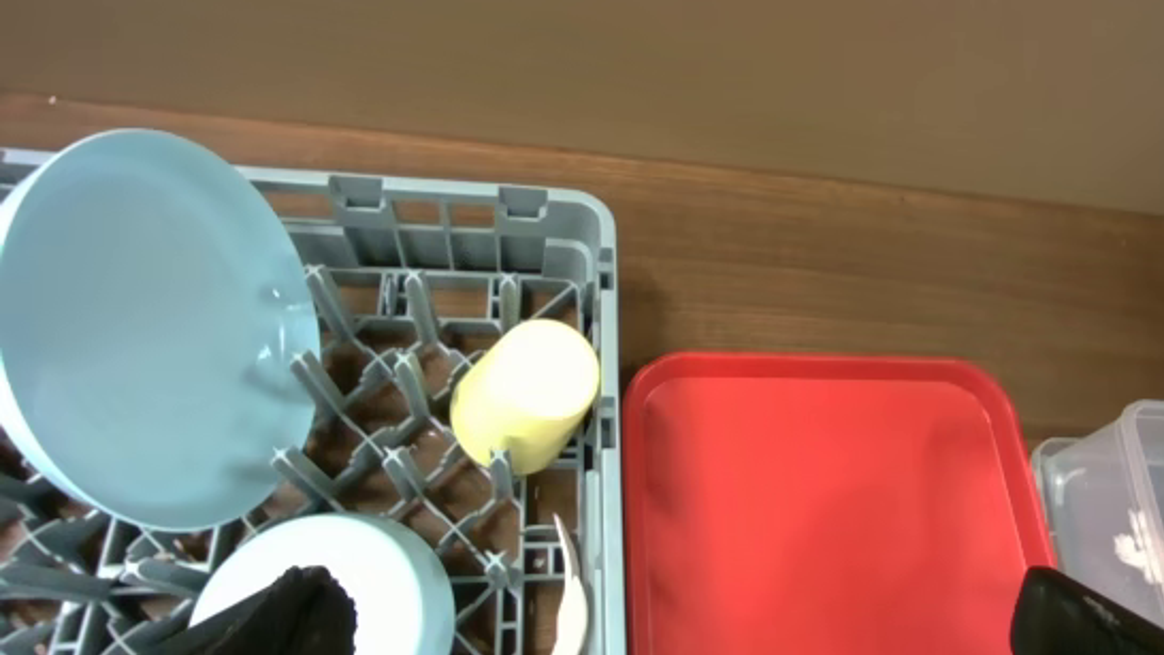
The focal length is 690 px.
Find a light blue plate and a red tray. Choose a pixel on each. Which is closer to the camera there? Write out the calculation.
Light blue plate: at (158, 321), depth ≈ 32.8 cm
Red tray: at (836, 530), depth ≈ 47.1 cm
Comparison: 32.8 < 47.1
Closer to the camera: light blue plate
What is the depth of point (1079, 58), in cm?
49.5
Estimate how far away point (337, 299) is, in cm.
42.8
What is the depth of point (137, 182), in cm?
32.0
